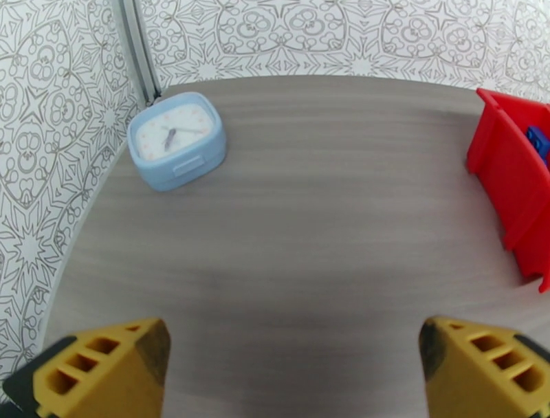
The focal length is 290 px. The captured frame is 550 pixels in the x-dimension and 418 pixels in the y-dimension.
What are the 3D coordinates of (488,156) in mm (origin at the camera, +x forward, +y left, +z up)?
(217, -189, 42)

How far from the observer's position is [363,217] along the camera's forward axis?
0.221m

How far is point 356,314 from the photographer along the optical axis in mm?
170

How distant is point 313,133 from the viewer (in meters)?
0.294

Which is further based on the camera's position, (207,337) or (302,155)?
(302,155)

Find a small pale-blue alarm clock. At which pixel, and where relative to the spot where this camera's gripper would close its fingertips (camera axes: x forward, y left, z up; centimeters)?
[177, 140], offset (15.6, 10.3, 10.3)

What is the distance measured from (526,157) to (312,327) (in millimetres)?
200

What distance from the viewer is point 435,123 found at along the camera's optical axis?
305 millimetres

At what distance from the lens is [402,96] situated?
0.347 meters

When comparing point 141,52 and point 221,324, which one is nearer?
point 221,324

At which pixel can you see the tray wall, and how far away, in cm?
(504, 179), 19.4 cm

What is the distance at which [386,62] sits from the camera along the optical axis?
0.387m

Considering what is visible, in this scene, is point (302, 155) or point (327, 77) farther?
point (327, 77)

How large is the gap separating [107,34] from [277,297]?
42.0cm

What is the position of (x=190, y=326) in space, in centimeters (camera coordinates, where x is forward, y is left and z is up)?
(16.8, 6.4, -8.3)

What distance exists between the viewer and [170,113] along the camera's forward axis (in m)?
0.267

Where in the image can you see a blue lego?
(538, 140)

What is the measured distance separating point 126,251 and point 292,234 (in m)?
0.139

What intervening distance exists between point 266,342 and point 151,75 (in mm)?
441

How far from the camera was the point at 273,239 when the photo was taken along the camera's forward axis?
0.212 meters
